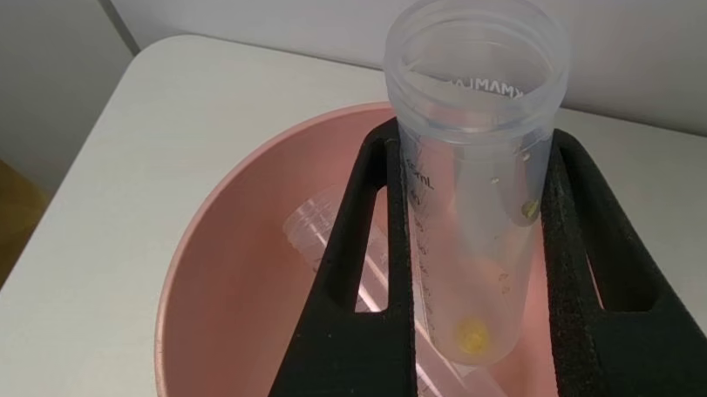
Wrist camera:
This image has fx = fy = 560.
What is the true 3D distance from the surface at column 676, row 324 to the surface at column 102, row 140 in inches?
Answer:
11.3 inches.
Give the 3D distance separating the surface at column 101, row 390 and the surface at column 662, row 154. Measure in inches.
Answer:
11.1 inches.
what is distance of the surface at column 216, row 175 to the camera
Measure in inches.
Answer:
11.2 inches.
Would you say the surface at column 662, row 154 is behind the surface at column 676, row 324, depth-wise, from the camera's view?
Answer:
Yes.
